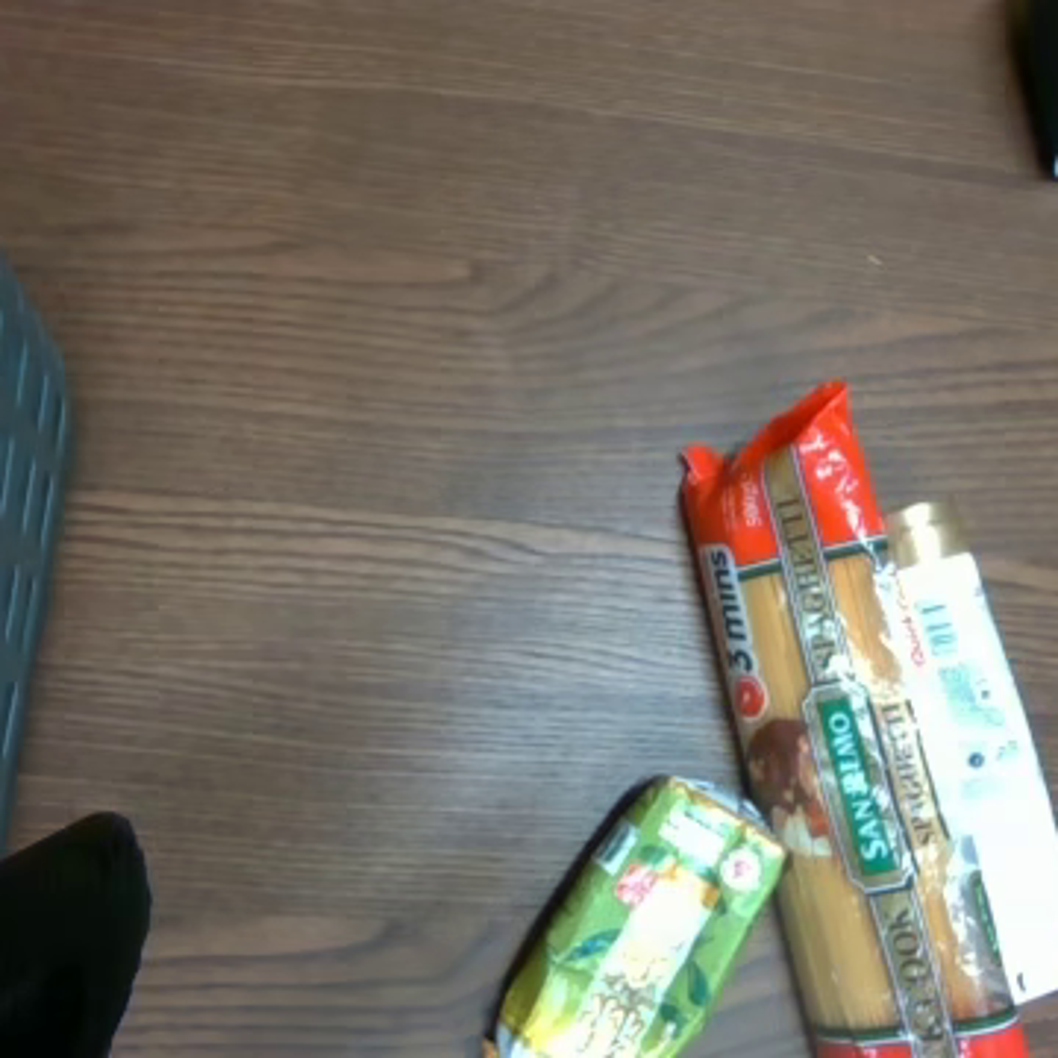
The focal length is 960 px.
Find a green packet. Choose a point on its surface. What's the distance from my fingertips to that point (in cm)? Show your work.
Where the fingertips would meet: pixel (621, 869), depth ≈ 9.5 cm
Green packet: pixel (612, 994), depth ≈ 34.9 cm
Forward = object depth - fingertip depth = 34.9 - 9.5 = 25.4 cm
Right of the fingertips ≈ -0.6 cm
Down from the fingertips ≈ 13.6 cm
Total distance = √(forward² + right² + down²) = √(25.4² + (-0.6)² + 13.6²) = 28.8 cm
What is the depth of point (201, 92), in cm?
44.0
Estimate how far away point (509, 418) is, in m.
0.428
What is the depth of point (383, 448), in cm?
41.5
